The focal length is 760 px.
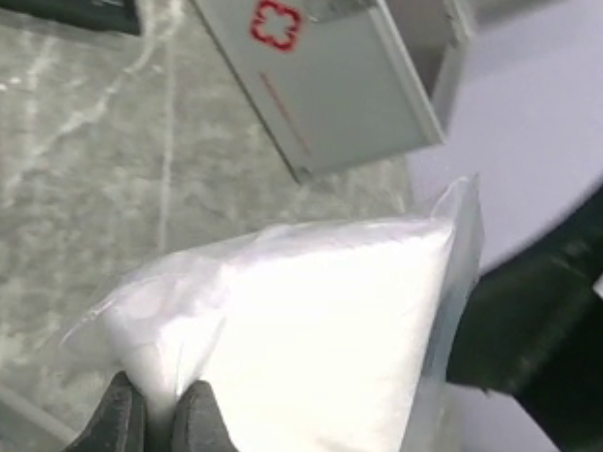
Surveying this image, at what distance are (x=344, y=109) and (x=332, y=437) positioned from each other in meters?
0.40

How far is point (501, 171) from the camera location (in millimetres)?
821

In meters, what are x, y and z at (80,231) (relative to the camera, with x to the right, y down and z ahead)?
(-0.117, 0.003, 0.392)

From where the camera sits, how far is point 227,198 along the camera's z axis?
1.702ft

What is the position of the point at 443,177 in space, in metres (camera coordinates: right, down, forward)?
(0.149, -0.050, 0.851)

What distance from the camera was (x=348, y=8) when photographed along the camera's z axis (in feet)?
1.64

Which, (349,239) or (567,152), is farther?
(567,152)

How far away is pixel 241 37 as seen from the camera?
53.9 cm

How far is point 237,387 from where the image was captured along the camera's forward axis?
6.09 inches

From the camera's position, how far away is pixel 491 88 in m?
0.82

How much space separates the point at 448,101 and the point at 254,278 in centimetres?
46.9

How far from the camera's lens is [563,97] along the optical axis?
79.1cm

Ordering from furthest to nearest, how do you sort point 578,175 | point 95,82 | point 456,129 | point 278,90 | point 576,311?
point 456,129, point 578,175, point 278,90, point 95,82, point 576,311

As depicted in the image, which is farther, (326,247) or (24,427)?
(24,427)

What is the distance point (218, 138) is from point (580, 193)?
16.52 inches

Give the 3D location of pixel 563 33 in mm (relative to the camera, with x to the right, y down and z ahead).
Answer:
(248, -182, 789)

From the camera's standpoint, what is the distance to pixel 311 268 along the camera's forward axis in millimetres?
158

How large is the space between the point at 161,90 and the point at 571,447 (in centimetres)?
32.0

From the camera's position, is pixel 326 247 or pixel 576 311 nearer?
pixel 326 247

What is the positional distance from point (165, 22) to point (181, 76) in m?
0.04

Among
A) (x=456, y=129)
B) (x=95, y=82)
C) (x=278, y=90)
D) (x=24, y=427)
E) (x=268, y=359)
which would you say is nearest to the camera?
(x=268, y=359)

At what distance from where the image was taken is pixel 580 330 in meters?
0.28

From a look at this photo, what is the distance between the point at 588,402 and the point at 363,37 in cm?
30.8
